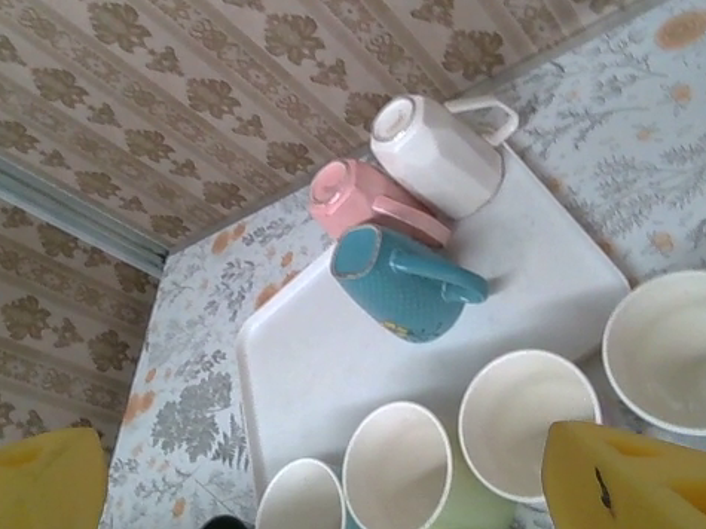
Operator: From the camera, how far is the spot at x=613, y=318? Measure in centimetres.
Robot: 31.6 centimetres
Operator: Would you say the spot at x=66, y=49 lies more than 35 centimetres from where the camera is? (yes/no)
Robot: Yes
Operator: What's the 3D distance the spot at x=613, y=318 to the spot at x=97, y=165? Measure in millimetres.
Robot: 742 millimetres
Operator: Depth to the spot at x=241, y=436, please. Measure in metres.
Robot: 0.629 metres
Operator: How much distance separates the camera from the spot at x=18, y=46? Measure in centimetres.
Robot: 64.1 centimetres
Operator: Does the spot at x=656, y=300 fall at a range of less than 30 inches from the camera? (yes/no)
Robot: Yes
